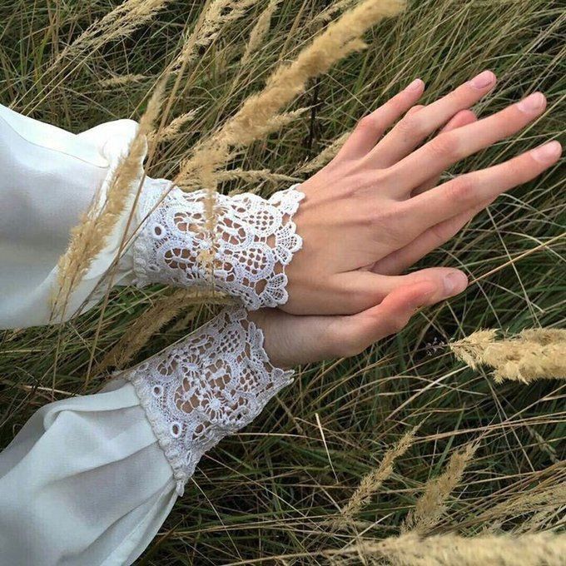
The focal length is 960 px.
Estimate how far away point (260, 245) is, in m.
0.502
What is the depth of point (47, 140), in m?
0.481
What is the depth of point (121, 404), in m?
0.496
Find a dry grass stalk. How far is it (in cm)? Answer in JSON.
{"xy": [106, 210], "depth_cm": 40.0}
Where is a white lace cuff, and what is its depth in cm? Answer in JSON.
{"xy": [206, 389], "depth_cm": 51.0}
